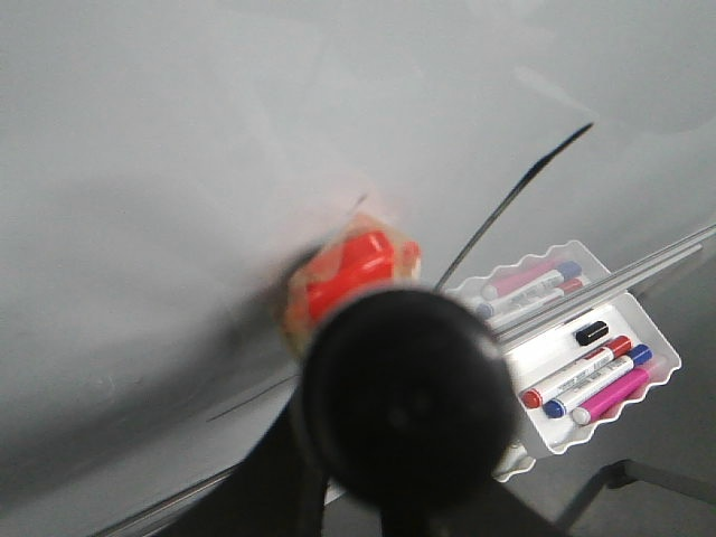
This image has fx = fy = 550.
Question: Please compute the straight-line distance between the surface at 16,481 and the surface at 630,379. Spell it out.
Answer: Fifty-one centimetres.

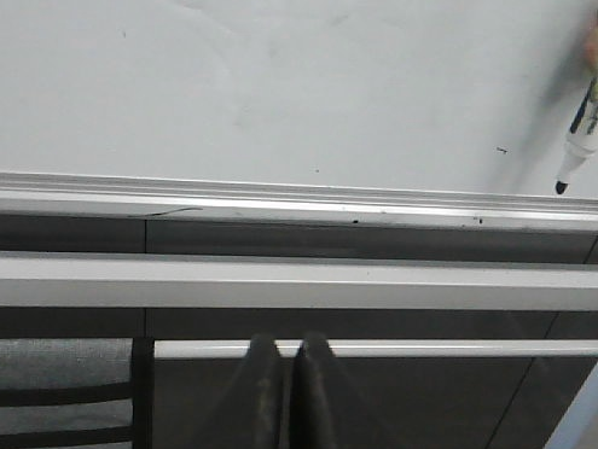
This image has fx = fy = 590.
Question: Please compute the straight-line distance between the surface at 254,130 and the surface at 290,52. Spell it out.
Answer: Four centimetres.

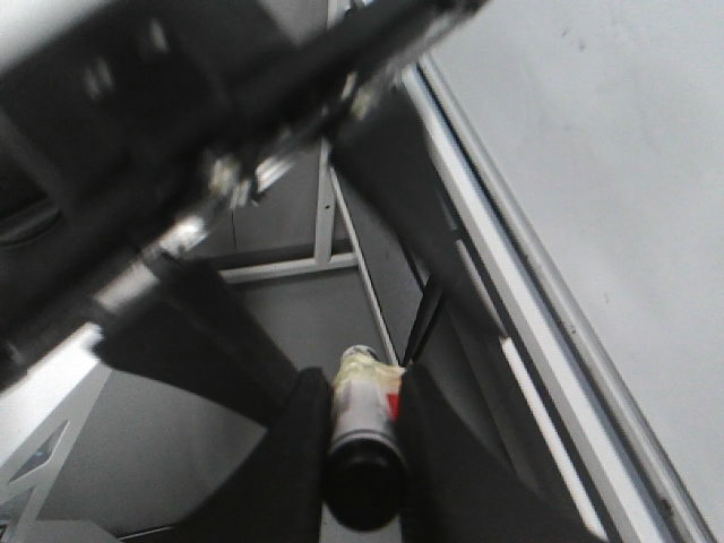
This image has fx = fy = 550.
Question: Please compute the straight-line distance between the surface at 626,67 and the surface at 309,385. Spell it out.
Answer: Twenty-five centimetres.

